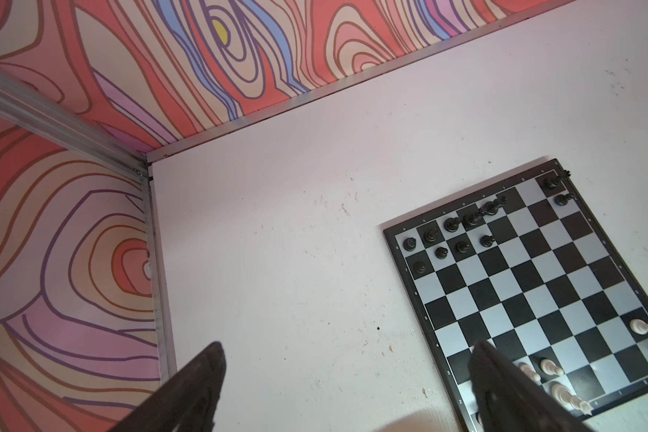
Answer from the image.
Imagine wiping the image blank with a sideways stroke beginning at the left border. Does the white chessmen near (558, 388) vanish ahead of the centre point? no
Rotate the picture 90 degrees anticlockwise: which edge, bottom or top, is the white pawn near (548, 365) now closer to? top
